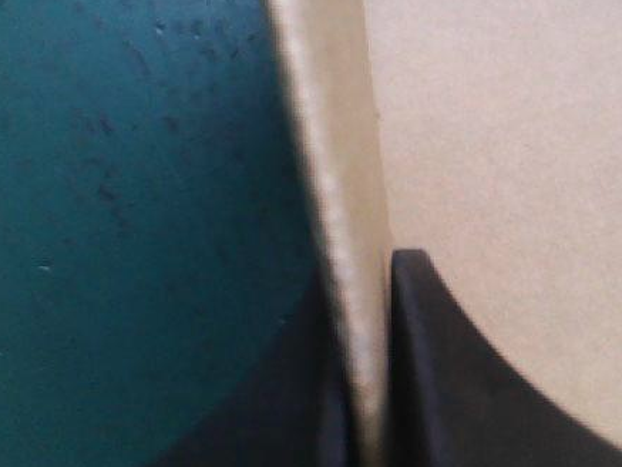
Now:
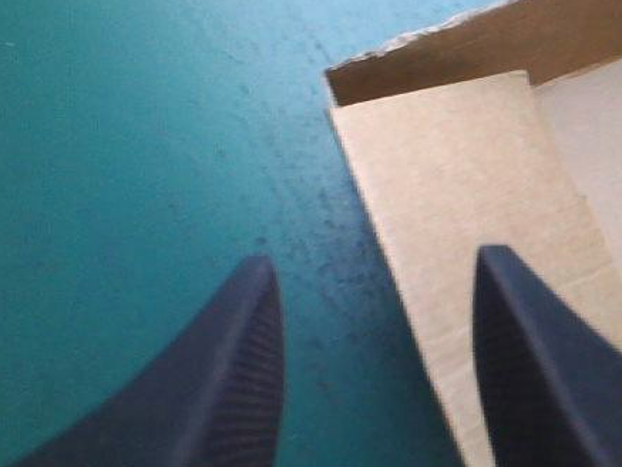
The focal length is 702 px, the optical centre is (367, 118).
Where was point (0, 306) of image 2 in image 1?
out of view
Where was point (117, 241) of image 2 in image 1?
out of view
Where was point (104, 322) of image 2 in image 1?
out of view
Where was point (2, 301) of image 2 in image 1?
out of view
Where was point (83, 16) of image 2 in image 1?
out of view
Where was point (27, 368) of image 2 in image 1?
out of view
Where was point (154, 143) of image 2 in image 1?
out of view
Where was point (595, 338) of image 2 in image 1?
on the gripper
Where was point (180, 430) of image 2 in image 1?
on the gripper
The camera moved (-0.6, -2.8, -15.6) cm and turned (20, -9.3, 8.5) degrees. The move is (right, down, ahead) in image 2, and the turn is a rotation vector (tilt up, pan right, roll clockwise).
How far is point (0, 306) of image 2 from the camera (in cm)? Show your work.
Match in image 1: out of view, so can't triangulate
Estimated depth: about 36.3 cm
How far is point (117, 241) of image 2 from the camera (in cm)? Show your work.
Match in image 1: out of view, so can't triangulate
Estimated depth: about 36.6 cm
